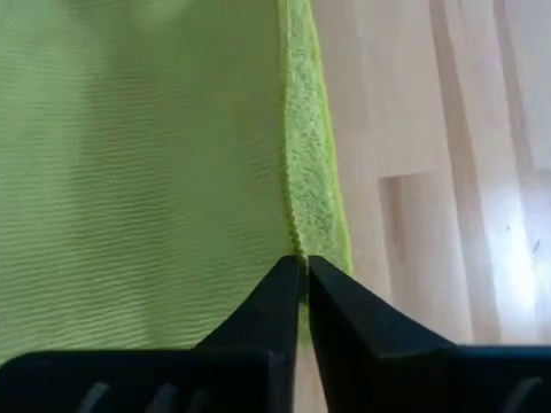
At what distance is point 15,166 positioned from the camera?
0.407ft

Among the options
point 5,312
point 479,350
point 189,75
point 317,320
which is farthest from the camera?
point 189,75

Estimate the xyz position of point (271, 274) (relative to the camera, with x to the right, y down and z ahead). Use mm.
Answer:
(-1, 17, 91)

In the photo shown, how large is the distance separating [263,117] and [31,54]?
0.281 feet

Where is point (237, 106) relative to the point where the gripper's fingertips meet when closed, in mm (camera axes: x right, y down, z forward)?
(-23, -59, 38)

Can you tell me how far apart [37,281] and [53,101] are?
0.06 metres

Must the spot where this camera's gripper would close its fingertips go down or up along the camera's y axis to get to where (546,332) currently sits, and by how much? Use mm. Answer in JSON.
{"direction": "down", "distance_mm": 49}

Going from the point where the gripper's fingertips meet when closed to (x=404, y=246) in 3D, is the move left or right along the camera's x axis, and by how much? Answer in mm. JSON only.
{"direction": "right", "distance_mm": 53}

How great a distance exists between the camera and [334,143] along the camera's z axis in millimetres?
170

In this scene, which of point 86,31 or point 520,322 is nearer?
point 86,31

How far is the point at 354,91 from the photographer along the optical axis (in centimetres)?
17.5

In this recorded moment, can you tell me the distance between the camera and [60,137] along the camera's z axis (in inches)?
5.12

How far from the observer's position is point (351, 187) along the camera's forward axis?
0.17 metres

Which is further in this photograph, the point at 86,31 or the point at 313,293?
the point at 86,31

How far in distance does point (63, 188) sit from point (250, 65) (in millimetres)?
84

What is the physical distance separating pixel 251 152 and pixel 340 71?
6.3 centimetres

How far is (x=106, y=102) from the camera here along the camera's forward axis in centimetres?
13.6

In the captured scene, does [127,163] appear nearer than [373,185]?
Yes

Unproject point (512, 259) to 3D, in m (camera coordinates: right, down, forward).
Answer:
(0.125, 0.028, 0.198)

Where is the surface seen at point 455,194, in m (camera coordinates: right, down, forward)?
(0.091, -0.006, 0.190)

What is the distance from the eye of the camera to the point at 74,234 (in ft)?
0.42

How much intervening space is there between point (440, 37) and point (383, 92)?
0.05m

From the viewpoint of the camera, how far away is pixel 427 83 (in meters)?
0.19

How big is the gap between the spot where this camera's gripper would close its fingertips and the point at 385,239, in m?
0.08

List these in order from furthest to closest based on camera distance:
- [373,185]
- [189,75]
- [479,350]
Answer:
[373,185] → [189,75] → [479,350]

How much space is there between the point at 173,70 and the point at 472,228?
162 millimetres

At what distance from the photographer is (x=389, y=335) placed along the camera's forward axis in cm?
6.2
